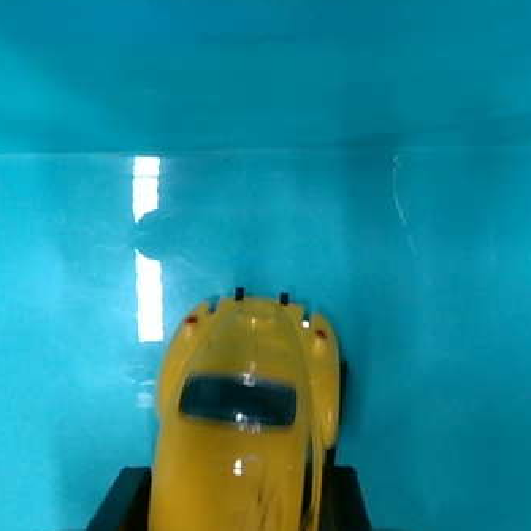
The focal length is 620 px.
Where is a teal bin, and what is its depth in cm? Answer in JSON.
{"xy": [498, 156], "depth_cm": 17.0}
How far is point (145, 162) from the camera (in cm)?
16.8
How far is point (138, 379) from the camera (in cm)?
17.3
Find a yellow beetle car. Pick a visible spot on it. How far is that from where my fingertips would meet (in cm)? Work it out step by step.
Where the fingertips would meet: at (237, 499), depth ≈ 16.4 cm
Yellow beetle car: at (248, 395), depth ≈ 14.1 cm
Forward = object depth − fingertip depth = 14.1 − 16.4 = -2.3 cm
Right of the fingertips ≈ 0.4 cm
Down from the fingertips ≈ -3.3 cm
Distance = √(forward² + right² + down²) = √((-2.3)² + 0.4² + (-3.3)²) = 4.0 cm
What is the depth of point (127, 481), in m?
0.150
